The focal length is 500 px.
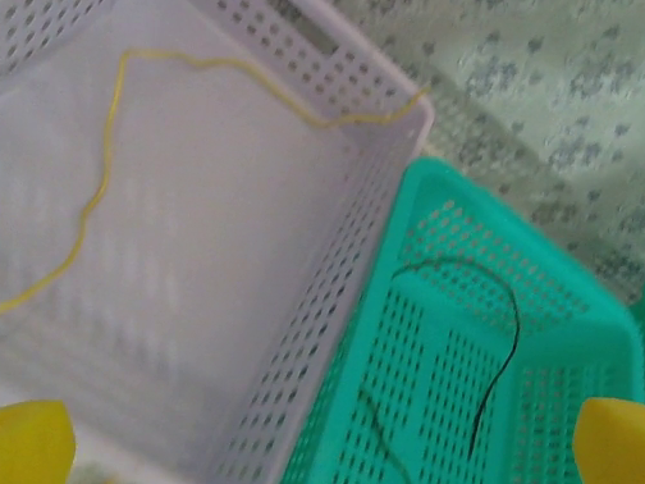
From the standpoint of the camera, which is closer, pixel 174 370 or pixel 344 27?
pixel 174 370

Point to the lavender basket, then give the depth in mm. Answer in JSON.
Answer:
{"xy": [333, 290], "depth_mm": 328}

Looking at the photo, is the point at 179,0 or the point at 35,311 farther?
the point at 179,0

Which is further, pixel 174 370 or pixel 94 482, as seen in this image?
pixel 174 370

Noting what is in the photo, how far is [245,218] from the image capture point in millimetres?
374

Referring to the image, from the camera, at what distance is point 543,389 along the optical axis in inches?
17.33

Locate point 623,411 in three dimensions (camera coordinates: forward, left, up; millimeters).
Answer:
(82, -49, -28)

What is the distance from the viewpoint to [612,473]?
3.30 inches

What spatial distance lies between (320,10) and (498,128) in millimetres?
211

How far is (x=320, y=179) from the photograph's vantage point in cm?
42.5

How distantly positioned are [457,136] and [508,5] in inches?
5.56

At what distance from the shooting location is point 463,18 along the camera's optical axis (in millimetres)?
410

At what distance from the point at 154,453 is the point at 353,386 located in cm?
13.0

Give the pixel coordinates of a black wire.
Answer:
(507, 363)

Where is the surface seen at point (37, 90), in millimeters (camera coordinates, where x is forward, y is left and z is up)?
(321, 186, 99)

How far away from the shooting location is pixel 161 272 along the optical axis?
1.077 feet

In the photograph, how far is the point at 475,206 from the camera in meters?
0.369

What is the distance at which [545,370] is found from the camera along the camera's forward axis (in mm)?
449

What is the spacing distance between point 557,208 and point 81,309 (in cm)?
47.2
